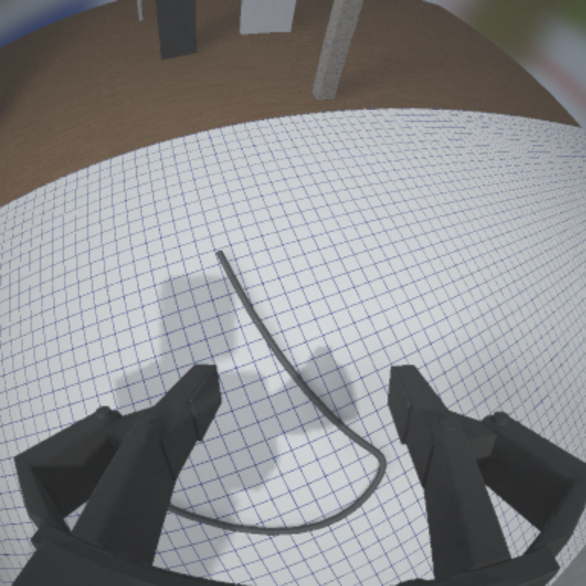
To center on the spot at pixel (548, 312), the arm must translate right.
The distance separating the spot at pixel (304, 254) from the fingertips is 5.4 inches.
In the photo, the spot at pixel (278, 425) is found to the left of the gripper.
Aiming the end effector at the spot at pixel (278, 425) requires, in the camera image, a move down.
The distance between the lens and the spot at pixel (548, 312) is 10.4 inches.
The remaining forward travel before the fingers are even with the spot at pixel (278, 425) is 2.4 inches.
